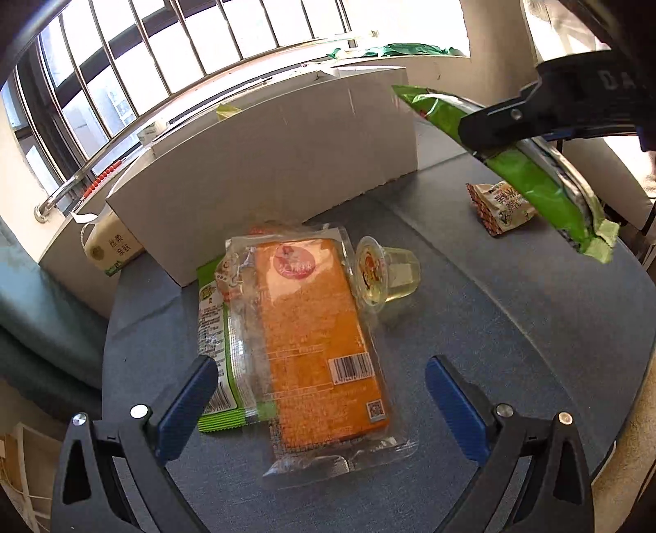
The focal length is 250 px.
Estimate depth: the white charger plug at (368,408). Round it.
I don't see any white charger plug in this image.
How far is it from pixel (510,252) over to pixel (433,310)? Round it.
Somewhere around 9 cm.
Give a pixel on a jelly cup, and its distance along the optical axis in centimetres.
(385,270), 14 cm
Between pixel (451,433) and pixel (141,289), which is nearer the lens?
Pixel (451,433) is nearer.
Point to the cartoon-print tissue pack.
I can't answer that: there isn't a cartoon-print tissue pack in the photo.
How far away does the small brown snack bag at (499,207) sit from the point where this was shot? Round it.
It's roughly 17 cm from the lens.
How far away does the orange cake pack at (311,332) sit from the point where this was shot? Round it.
Looks like 13 cm.
